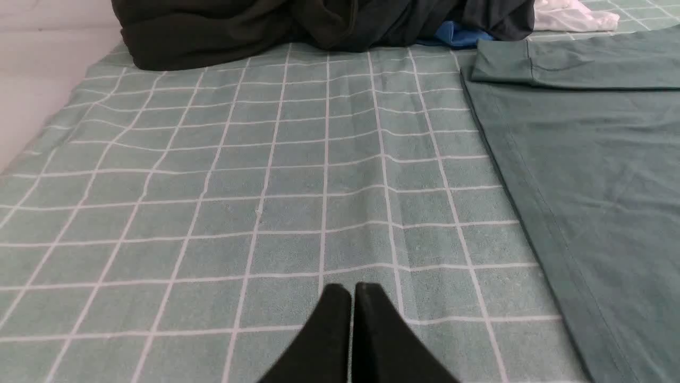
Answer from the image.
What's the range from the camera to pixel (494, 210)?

13.3 inches.

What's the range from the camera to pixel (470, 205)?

13.5 inches.

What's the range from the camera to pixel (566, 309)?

10.6 inches.

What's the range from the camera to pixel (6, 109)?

21.0 inches.

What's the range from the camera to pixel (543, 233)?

12.5 inches.

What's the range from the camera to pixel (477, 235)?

12.6 inches.

